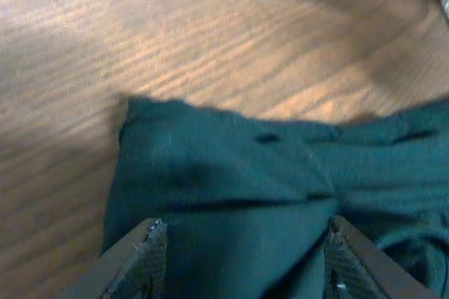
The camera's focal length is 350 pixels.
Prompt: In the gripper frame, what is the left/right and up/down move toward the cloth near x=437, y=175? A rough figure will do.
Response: Right by 14 centimetres; down by 7 centimetres

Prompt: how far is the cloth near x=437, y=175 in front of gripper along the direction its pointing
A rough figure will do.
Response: 13 centimetres

